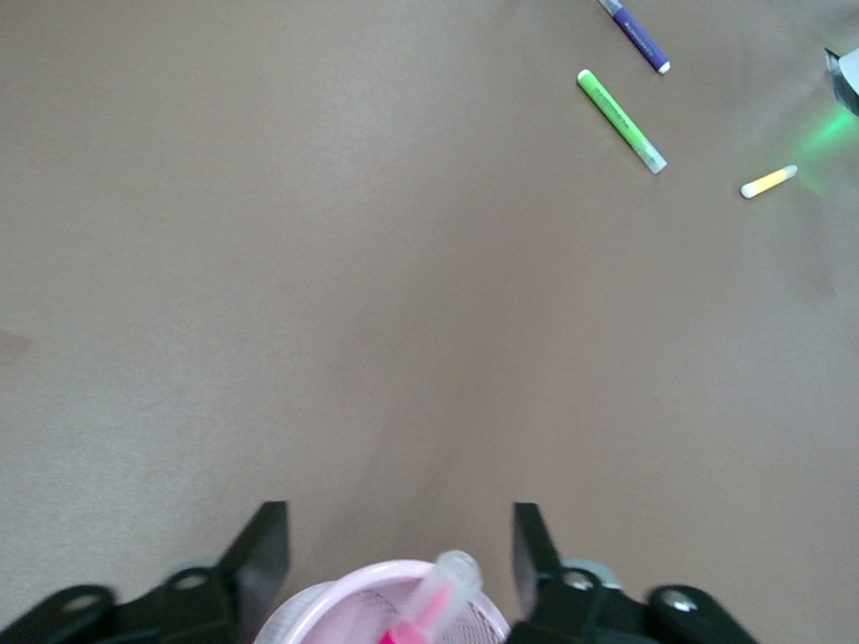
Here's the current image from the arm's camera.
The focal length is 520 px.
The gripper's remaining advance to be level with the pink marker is 1cm.
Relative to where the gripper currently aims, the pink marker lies 2cm right and 3cm down.
